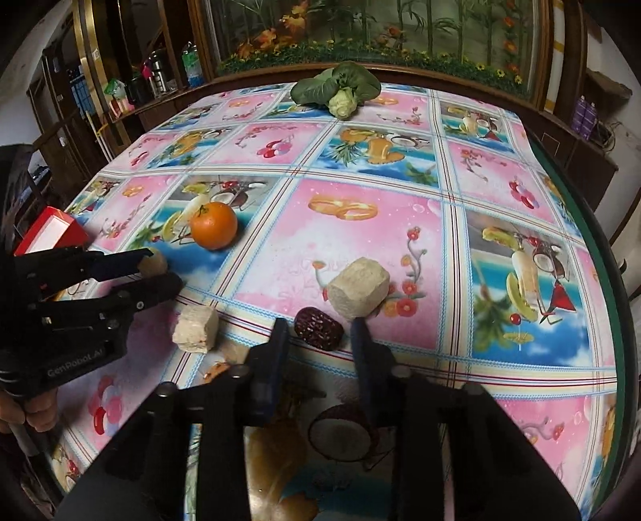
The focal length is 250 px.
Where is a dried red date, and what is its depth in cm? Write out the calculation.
Location: (315, 326)
Edges: (295, 317), (340, 340)
Size in pixels = √((340 - 295)² + (340 - 317)²) = 51 px
Actual size ≈ 2.4 cm
Distance = focal length × actual size / size in pixels = 250 × 2.4 / 51 = 11.8 cm
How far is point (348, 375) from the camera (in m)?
0.114
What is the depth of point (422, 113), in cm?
32.1
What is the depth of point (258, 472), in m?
0.084
